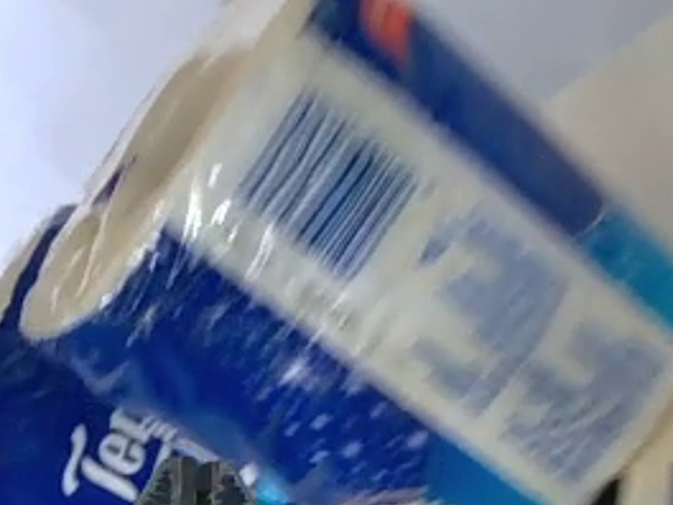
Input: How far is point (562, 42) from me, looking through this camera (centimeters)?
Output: approx. 48.2 cm
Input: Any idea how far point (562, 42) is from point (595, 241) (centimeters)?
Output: approx. 29.8 cm
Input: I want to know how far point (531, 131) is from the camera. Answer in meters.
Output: approx. 0.202 m
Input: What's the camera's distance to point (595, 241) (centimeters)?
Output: approx. 20.4 cm
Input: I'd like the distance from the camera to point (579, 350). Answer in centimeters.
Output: approx. 19.7 cm
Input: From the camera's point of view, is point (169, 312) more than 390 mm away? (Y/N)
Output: N
